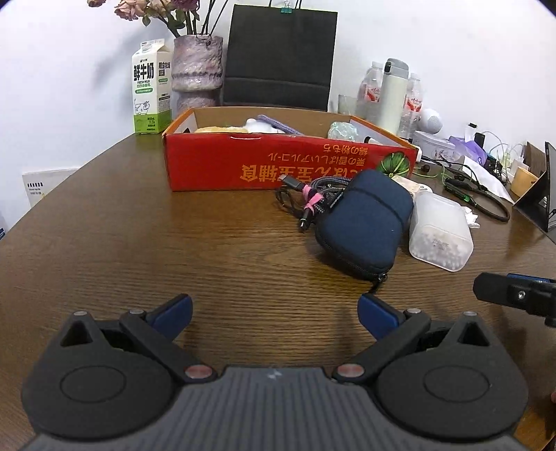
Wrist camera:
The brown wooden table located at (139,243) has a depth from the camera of 21.2 cm.
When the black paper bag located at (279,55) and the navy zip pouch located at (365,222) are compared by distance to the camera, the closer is the navy zip pouch.
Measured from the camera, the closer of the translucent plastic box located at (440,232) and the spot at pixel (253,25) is the translucent plastic box located at (440,232).
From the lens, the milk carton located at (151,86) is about 46.5 cm away.
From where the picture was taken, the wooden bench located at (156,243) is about 21.5 cm away.
